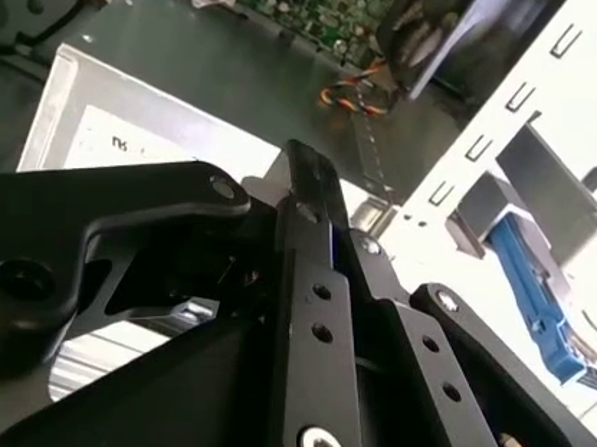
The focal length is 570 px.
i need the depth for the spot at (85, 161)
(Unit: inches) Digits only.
8.7
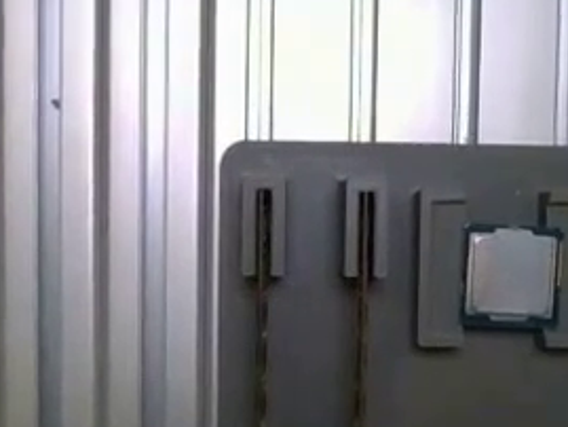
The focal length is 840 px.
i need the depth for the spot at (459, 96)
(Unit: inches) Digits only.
12.7
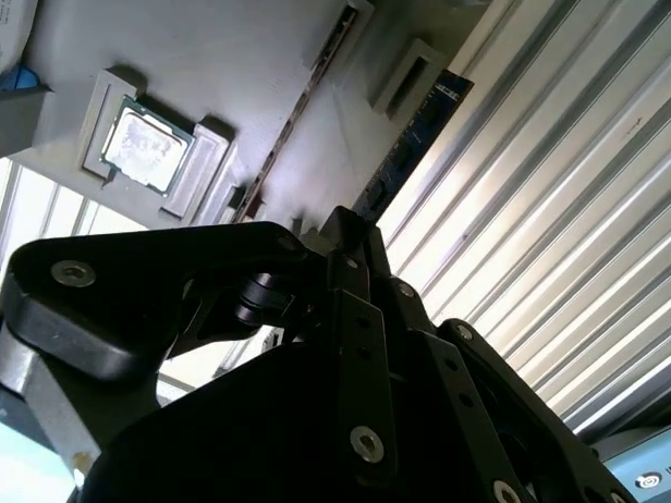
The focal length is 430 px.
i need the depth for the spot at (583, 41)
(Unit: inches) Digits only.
8.0
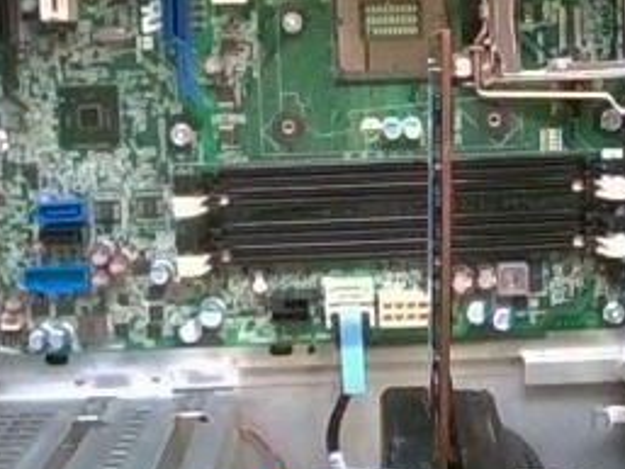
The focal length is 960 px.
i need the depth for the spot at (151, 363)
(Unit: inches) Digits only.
14.8
